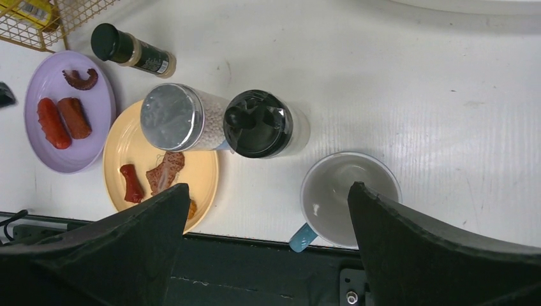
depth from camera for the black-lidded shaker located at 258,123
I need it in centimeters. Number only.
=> 24.0
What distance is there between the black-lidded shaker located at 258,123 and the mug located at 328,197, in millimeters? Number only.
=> 98
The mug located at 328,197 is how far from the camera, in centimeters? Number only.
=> 26.5
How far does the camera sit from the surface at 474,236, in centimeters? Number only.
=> 7.9
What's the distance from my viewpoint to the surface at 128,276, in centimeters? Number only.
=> 8.6
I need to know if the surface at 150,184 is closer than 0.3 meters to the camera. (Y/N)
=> N
